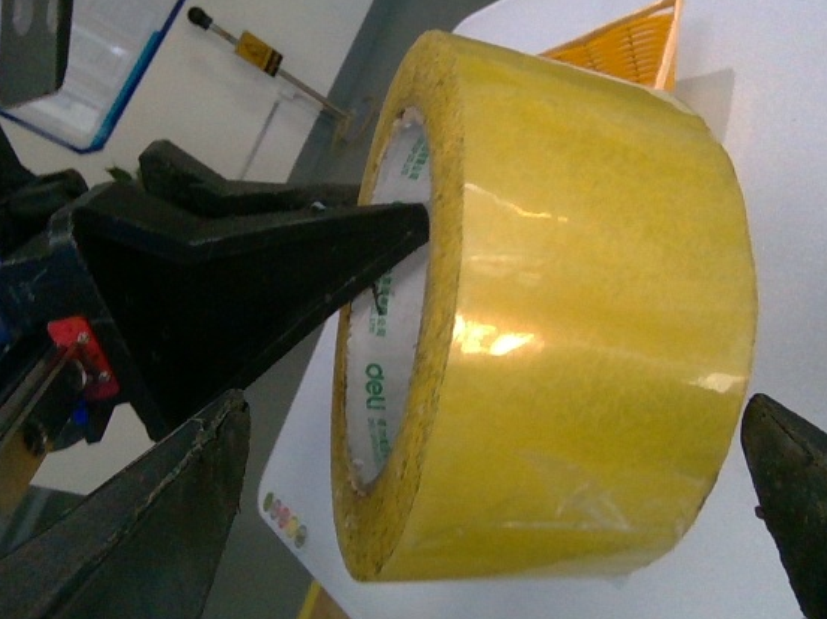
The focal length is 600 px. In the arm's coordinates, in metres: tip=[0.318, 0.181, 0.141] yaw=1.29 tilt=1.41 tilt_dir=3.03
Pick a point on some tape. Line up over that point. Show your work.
Tape: at (542, 373)
Where the gripper would land: (493, 409)
Gap right in the image ≈ 0.019 m
Gap up in the image ≈ -0.009 m (measured parallel to the ground, though from here the point appears above the landing spot)
Image right, in the arm's axes = (cos(yaw), sin(yaw)) = (cos(1.29), sin(1.29)) = (0.277, 0.961)
Image up, in the arm's axes = (-sin(yaw), cos(yaw)) = (-0.961, 0.277)
Move = gap right * image right + gap up * image up = 0.019 * (0.277, 0.961) + (-0.009) * (-0.961, 0.277) = (0.014, 0.016) m
Target = tip + move = (0.318, 0.181) + (0.014, 0.016) = (0.332, 0.197) m
Length of the move = sqrt(0.014^2 + 0.016^2) = 0.021 m
Lined up already (within 0.02 m)? 0.021 >= 0.02, so no
